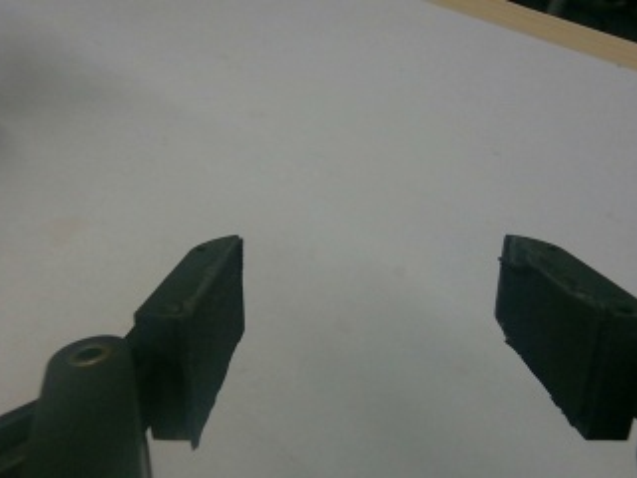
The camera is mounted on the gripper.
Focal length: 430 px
Operator: What's the camera depth reading for the spot at column 389, row 307? Use a full sentence.
Robot: The spot at column 389, row 307 appears at a camera distance of 213mm.
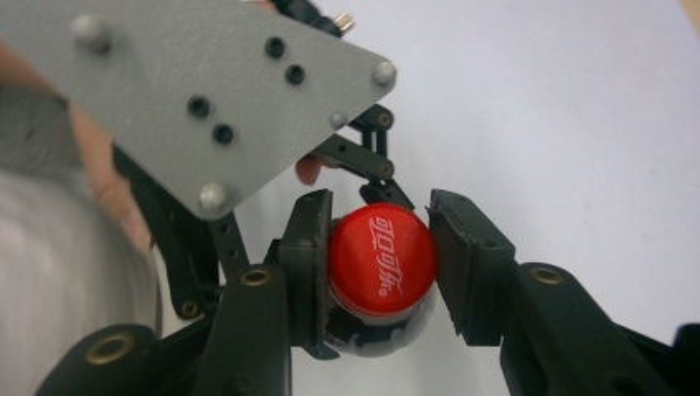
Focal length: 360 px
Operator: What's the camera depth reading for the spot at column 535, row 42? Use a full sentence.
Robot: The spot at column 535, row 42 appears at a camera distance of 359mm.
